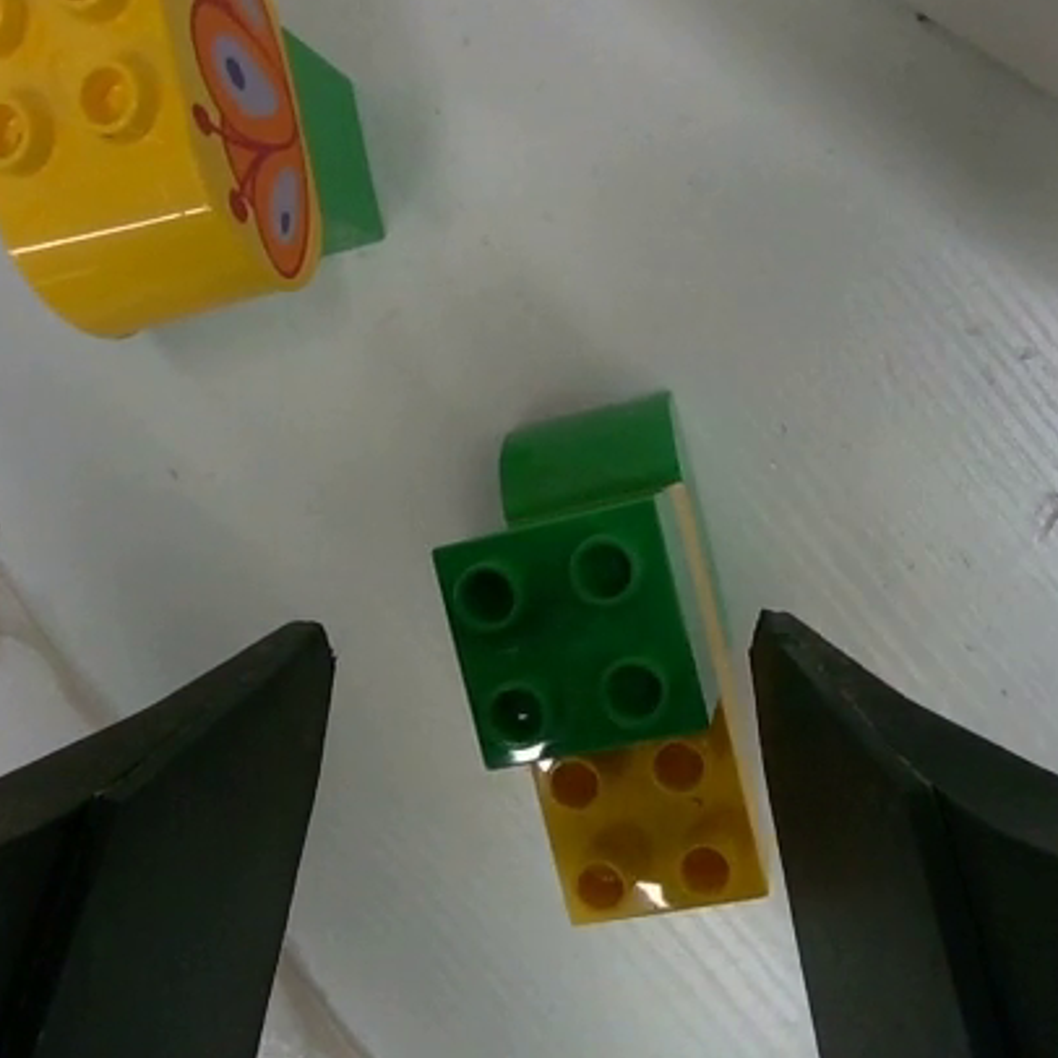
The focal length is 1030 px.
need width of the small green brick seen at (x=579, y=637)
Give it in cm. Approximately 3.2 cm.
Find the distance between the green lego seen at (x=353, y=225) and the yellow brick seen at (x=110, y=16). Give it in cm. Straight line: 5.5 cm.
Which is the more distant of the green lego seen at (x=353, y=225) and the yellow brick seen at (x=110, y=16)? I think the green lego.
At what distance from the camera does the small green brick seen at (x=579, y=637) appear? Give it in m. I'd say 0.135 m.
